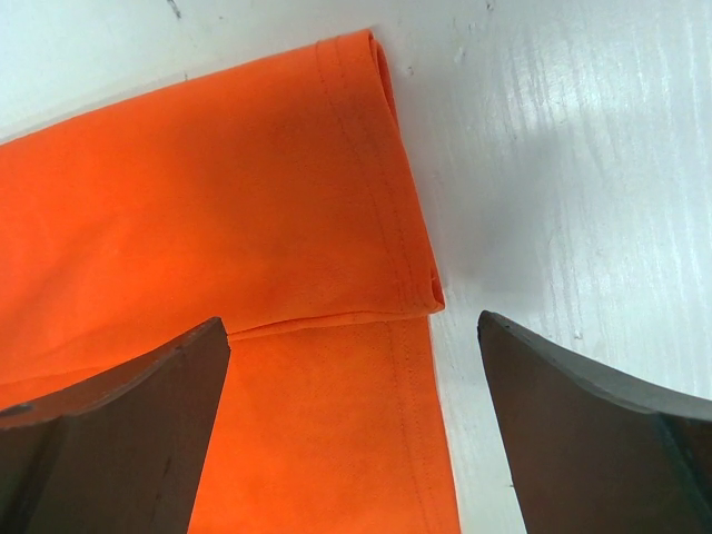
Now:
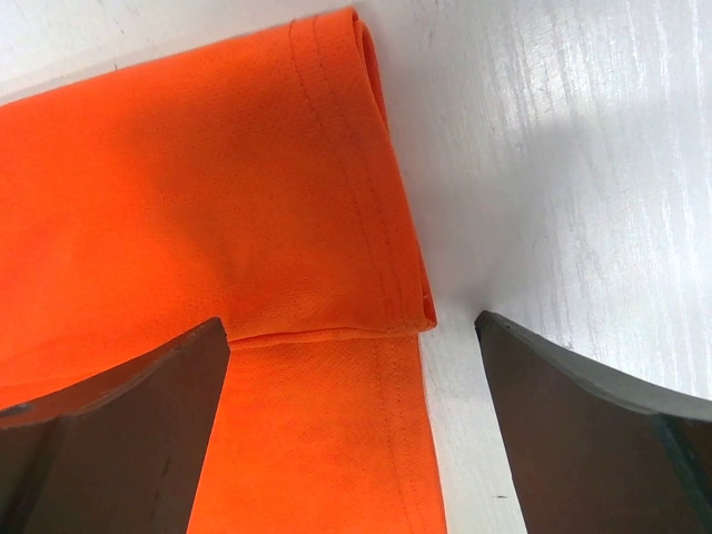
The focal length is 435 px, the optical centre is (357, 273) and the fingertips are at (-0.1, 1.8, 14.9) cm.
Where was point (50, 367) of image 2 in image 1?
[92, 355]
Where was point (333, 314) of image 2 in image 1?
[350, 298]
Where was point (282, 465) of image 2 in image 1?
[301, 450]
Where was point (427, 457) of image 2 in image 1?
[439, 440]
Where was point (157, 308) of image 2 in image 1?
[192, 297]
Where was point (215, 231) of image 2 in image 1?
[246, 226]
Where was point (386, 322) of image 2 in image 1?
[399, 303]
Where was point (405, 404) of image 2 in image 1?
[417, 387]
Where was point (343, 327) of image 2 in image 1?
[359, 311]
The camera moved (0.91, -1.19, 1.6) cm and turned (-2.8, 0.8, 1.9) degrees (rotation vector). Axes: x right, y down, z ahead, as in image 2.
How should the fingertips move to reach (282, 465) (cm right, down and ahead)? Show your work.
In image 1: (301, 450)
Lens distortion: small
Without the rotation = (301, 450) rotated by (2.8, -0.8, -1.9) degrees = (301, 428)
Disparity in y = 428 - 465 = -37 px
Pixels from centre = 428 - 273 = 155 px
Depth = (focal length * move down - pixels from centre * move ahead) / disparity = (435 * (-1.19) - 155 * 1.6) / (-37) = (-517.65 - 248) / (-37) = -765.65 / (-37) = 20.7 cm
Right of the camera = (x - centre x) * depth / focal length = (282 - 357) * 20.7 / 435 = -3.6 cm
Down from the camera = (y - centre y) * depth / focal length = (465 - 273) * 20.7 / 435 = 9.1 cm
From the fingertips = (right, down, depth) - fingertips = (-3.6, 9.1, 20.7) - (-0.1, 1.8, 14.9) = (-3.5, 7.3, 5.8) cm
Is that point where the fingertips would close? no
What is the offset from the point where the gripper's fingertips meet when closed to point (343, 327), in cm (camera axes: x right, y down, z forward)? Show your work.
In image 1: (359, 311)
Lens distortion: small
Without the rotation = (359, 311) rotated by (2.8, -0.8, -1.9) degrees = (354, 290)
Disparity in y = 290 - 327 = -37 px
Pixels from centre = 290 - 273 = 17 px
Depth = (focal length * move down - pixels from centre * move ahead) / disparity = (435 * (-1.19) - 17 * 1.6) / (-37) = (-517.65 - 27.2) / (-37) = -544.85 / (-37) = 14.7 cm
Right of the camera = (x - centre x) * depth / focal length = (343 - 357) * 14.7 / 435 = -0.5 cm
Down from the camera = (y - centre y) * depth / focal length = (327 - 273) * 14.7 / 435 = 1.8 cm
From the fingertips = (right, down, depth) - fingertips = (-0.5, 1.8, 14.7) - (-0.1, 1.8, 14.9) = (-0.4, 0.0, -0.2) cm
Is that point where the fingertips would close? yes
